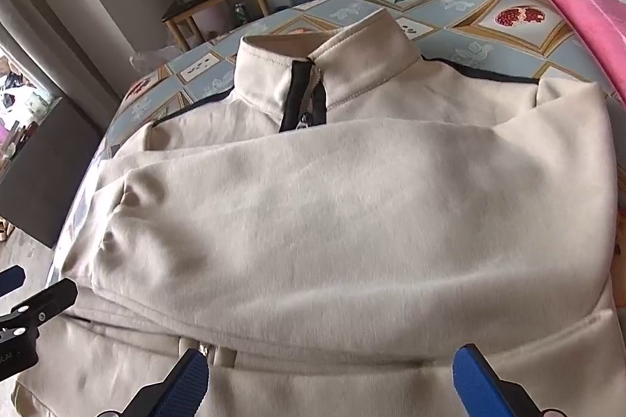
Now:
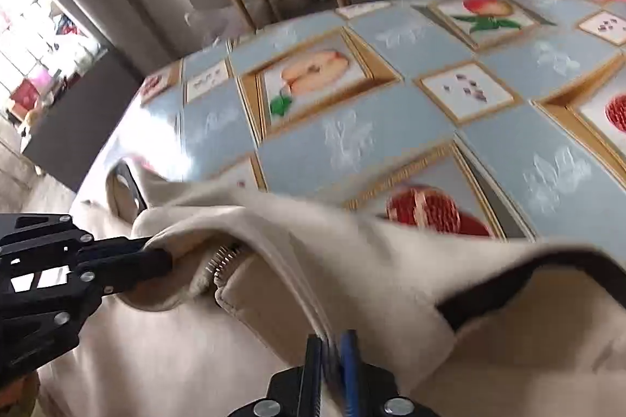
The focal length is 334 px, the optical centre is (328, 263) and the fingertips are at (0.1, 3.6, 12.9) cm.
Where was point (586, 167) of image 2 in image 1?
[489, 46]
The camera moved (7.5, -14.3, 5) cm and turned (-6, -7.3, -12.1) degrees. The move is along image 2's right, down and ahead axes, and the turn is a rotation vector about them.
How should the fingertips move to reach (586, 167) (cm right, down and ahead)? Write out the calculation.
Match in image 1: (489, 46)
Lens distortion: too large to triangulate
Depth ≈ 16.2 cm
Right of the camera ≈ 16.6 cm
Down from the camera ≈ -6.2 cm
From the fingertips = (right, down, depth) − fingertips = (16.6, -6.2, 16.2) − (0.1, 3.6, 12.9) = (16.5, -9.8, 3.3) cm
Between the fingers? no
